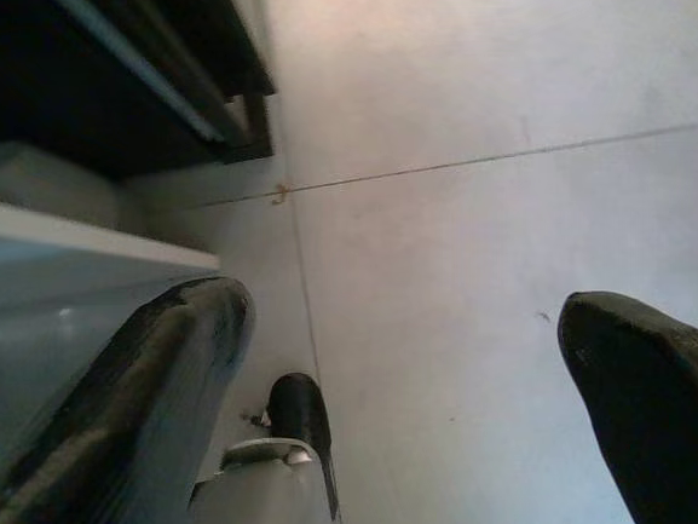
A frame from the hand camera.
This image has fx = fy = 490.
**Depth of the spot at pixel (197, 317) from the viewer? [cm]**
7.8 cm

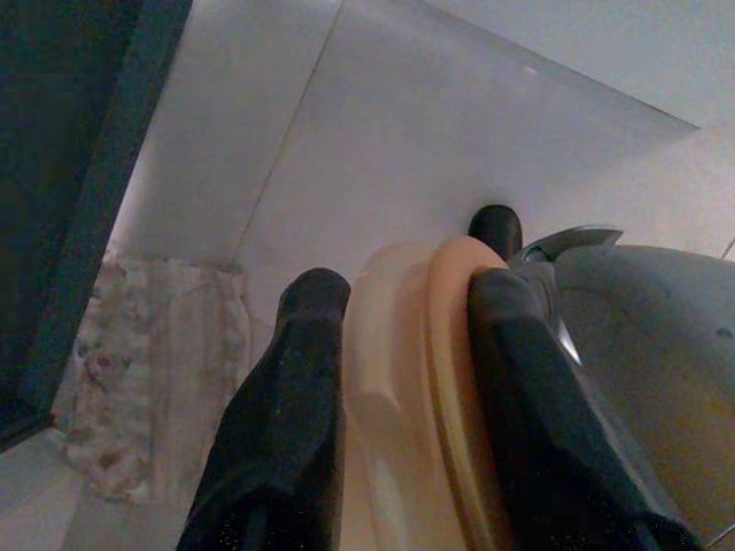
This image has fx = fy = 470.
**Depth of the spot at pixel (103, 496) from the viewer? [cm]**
79.2 cm

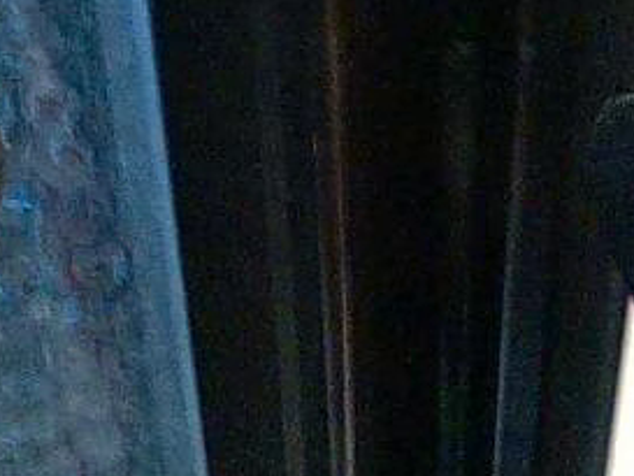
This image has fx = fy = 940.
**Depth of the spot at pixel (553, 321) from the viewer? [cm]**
13.9 cm

